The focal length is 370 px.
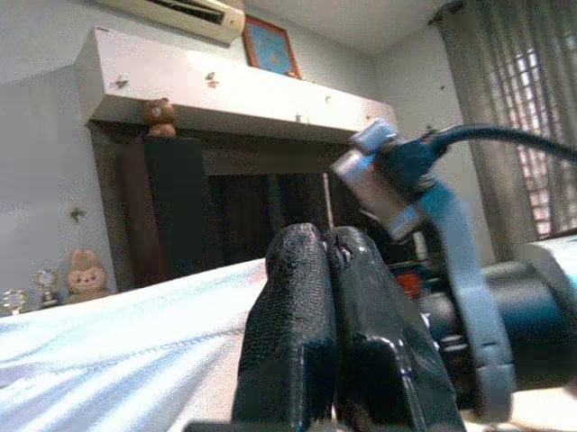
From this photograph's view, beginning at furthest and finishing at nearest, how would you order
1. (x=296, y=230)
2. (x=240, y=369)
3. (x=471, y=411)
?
(x=471, y=411) → (x=296, y=230) → (x=240, y=369)

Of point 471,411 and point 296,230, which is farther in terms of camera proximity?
point 471,411

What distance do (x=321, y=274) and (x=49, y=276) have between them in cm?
127.5

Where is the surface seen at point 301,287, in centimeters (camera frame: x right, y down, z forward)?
(0.2, 1.3, 6.5)

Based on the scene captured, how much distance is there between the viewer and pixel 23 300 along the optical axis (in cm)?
105.2

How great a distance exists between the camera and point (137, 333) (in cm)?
11.5

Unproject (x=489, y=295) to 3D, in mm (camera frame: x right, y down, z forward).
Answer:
(68, 27, 125)

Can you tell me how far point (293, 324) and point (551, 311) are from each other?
0.390 ft

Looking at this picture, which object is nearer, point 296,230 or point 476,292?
point 296,230

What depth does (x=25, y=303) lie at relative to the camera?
1059 millimetres

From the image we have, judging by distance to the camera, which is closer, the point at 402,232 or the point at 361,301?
the point at 361,301

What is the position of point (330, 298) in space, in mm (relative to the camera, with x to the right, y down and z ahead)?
(7, 15, 67)

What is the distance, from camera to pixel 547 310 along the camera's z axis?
131mm

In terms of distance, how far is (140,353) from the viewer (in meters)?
0.113

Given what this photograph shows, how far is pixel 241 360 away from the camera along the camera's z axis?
0.061m

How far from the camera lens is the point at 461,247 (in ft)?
0.425

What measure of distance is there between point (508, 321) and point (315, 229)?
0.092 m

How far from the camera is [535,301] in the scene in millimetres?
134

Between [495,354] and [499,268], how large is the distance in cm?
4.5

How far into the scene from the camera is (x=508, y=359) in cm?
12.0

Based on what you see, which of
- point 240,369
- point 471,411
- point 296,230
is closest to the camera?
point 240,369

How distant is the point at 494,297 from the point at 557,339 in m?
0.024
